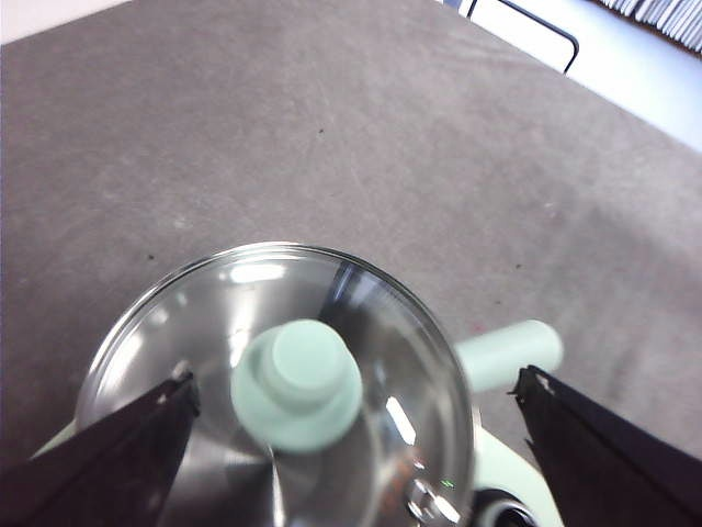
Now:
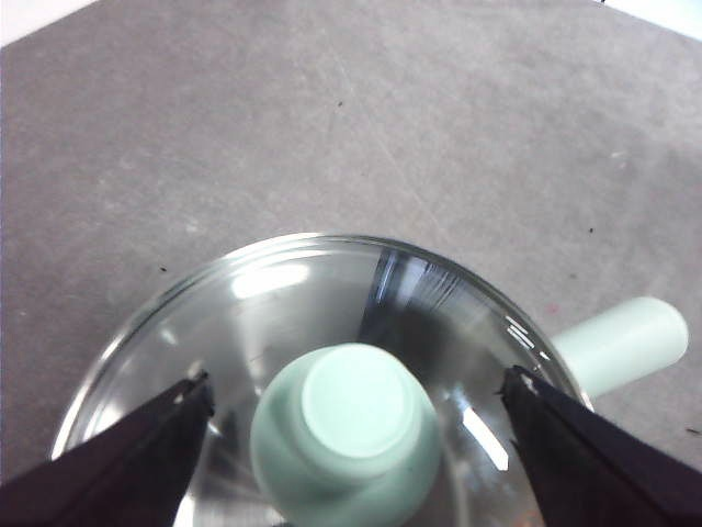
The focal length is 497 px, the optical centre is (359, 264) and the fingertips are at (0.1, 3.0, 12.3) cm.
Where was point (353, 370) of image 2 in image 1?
[308, 334]
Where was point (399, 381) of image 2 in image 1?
[337, 345]
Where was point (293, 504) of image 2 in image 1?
[261, 422]
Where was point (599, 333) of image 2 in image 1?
[495, 343]
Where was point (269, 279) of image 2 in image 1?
[249, 274]
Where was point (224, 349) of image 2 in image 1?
[209, 324]
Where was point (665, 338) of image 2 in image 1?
[543, 351]
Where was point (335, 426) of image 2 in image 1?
[293, 368]
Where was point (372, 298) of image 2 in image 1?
[330, 297]
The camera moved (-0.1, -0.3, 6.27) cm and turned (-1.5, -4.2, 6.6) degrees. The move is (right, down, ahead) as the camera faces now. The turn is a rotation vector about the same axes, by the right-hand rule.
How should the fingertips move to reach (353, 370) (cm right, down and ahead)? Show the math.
In image 1: (308, 334)
Lens distortion: small
With the camera's turn undone = (308, 334) rotated by (1.5, 4.2, -6.6) degrees = (352, 324)
Shift in y = 324 - 370 = -46 px
Pixels from centre = 324 - 264 = 60 px
Depth = (focal length × move down - pixels from centre × move ahead) / shift = (497 × (-0.3) - 60 × 6.27) / (-46) = (-149.1 - 376.2) / (-46) = -525.3 / (-46) = 11.4 cm
Right of the camera = (x - centre x) × depth / focal length = (353 - 359) × 11.4 / 497 = -0.1 cm
Down from the camera = (y - centre y) × depth / focal length = (370 - 264) × 11.4 / 497 = 2.4 cm
From the fingertips = (right, down, depth) - fingertips = (-0.1, 2.4, 11.4) - (0.1, 3.0, 12.3) = (-0.2, -0.6, -0.9) cm
Would the fingertips close on that exact spot? yes
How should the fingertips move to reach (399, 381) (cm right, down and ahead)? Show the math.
In image 1: (337, 345)
Lens distortion: small
With the camera's turn undone = (337, 345) rotated by (1.5, 4.2, -6.6) degrees = (382, 332)
Shift in y = 332 - 381 = -49 px
Pixels from centre = 332 - 264 = 68 px
Depth = (focal length × move down - pixels from centre × move ahead) / shift = (497 × (-0.3) - 68 × 6.27) / (-49) = (-149.1 - 426.36) / (-49) = -575.46 / (-49) = 11.7 cm
Right of the camera = (x - centre x) × depth / focal length = (399 - 359) × 11.7 / 497 = 0.9 cm
Down from the camera = (y - centre y) × depth / focal length = (381 - 264) × 11.7 / 497 = 2.8 cm
From the fingertips = (right, down, depth) - fingertips = (0.9, 2.8, 11.7) - (0.1, 3.0, 12.3) = (0.8, -0.2, -0.6) cm
Would the fingertips close on that exact spot? yes
